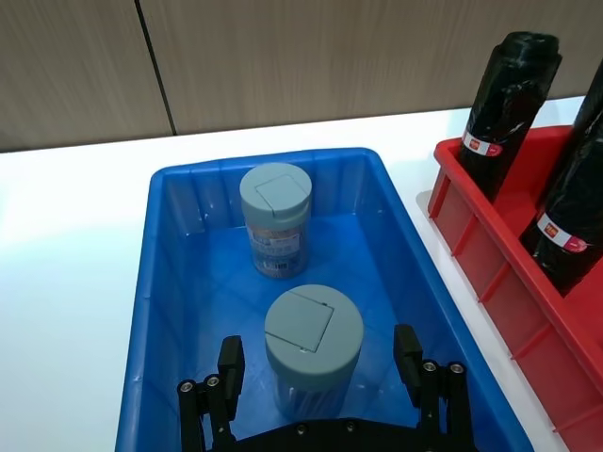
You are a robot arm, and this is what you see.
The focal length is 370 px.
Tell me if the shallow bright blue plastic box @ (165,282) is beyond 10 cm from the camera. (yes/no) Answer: Yes
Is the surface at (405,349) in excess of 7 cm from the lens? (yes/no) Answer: Yes
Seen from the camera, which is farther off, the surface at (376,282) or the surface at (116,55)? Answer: The surface at (116,55) is the more distant one.
